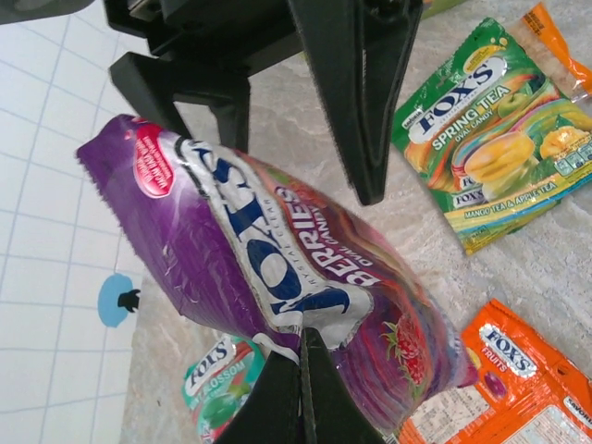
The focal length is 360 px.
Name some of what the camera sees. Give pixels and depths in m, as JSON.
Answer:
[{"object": "teal packet", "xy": [217, 383], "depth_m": 0.426}, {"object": "orange packet", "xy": [509, 370], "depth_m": 0.266}, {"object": "green packet", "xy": [490, 139], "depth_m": 0.297}]

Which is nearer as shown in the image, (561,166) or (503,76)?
(561,166)

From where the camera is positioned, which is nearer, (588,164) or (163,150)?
(163,150)

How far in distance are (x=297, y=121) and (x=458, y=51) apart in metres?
0.213

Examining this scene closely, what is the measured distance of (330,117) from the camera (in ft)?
0.356

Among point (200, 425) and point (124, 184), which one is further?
point (200, 425)

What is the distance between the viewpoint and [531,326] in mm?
280

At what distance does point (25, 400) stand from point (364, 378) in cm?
60.5

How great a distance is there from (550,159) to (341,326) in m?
0.259

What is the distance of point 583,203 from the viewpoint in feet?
0.914

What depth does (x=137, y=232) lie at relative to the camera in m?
0.107

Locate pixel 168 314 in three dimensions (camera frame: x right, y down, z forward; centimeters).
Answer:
(-19.7, 14.2, 56.4)

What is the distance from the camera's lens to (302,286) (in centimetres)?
9.9

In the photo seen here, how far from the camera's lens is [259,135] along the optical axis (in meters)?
0.526

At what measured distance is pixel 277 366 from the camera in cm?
7.2

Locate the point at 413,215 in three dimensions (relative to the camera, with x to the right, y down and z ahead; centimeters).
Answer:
(11.8, -0.8, 35.9)

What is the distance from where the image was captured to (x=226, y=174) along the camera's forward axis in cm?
11.6

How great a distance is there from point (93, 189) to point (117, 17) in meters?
0.543
